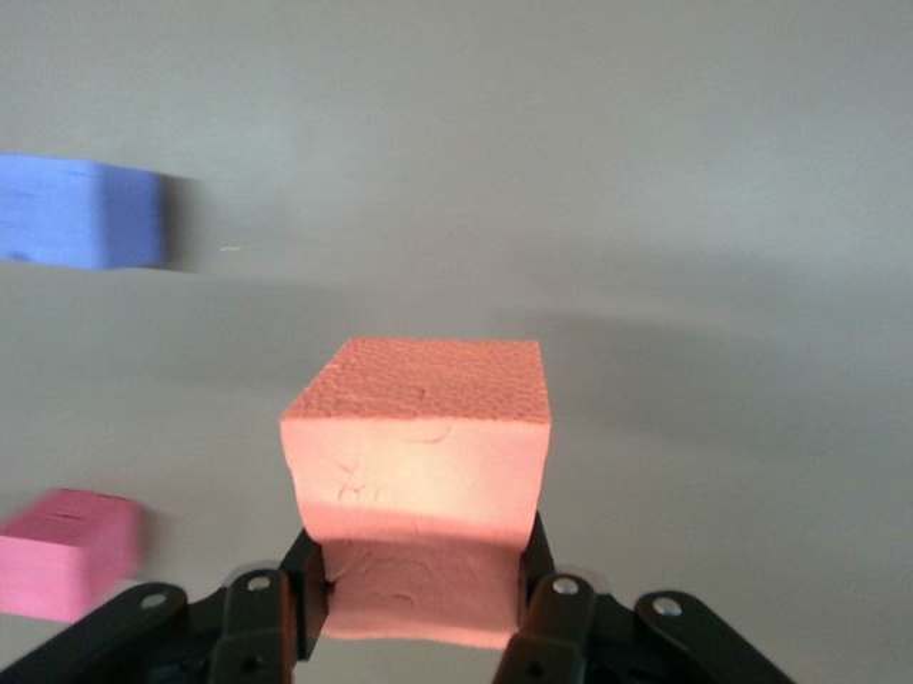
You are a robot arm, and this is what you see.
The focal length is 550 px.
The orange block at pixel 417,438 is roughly 5.6 centimetres across.
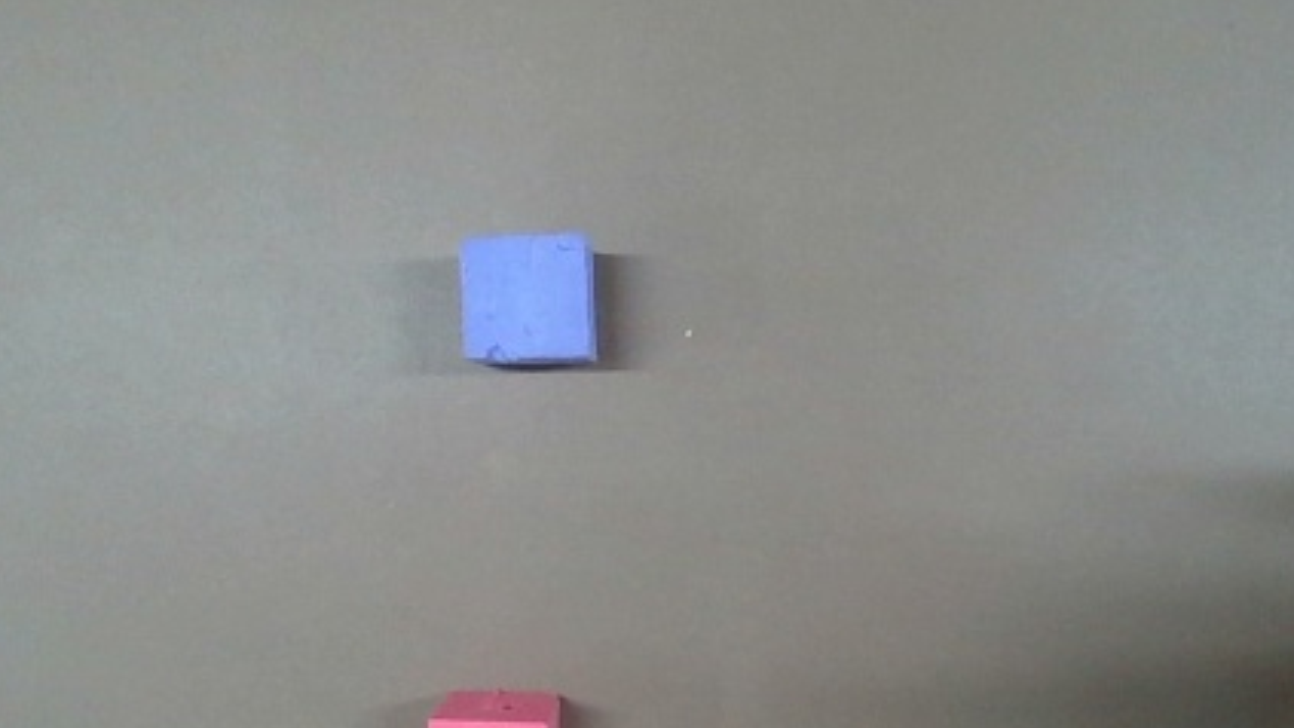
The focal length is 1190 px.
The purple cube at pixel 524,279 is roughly 6.2 centimetres across.
